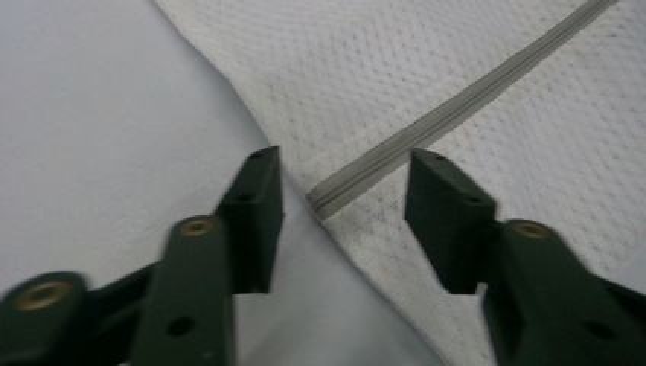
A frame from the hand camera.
The vector from the grey zip seen at (448, 115) to the surface at (596, 180) has a length of seven centimetres.
Seen from the camera, the grey zip seen at (448, 115) lies further off than the surface at (518, 224) by about eight centimetres.
Of the surface at (588, 43) and the surface at (596, 180), the lower depth value goes to the surface at (596, 180).
By my estimate, the surface at (460, 157) is fifteen centimetres from the camera.
The estimated distance from the surface at (314, 49) to the surface at (460, 157) is nine centimetres.
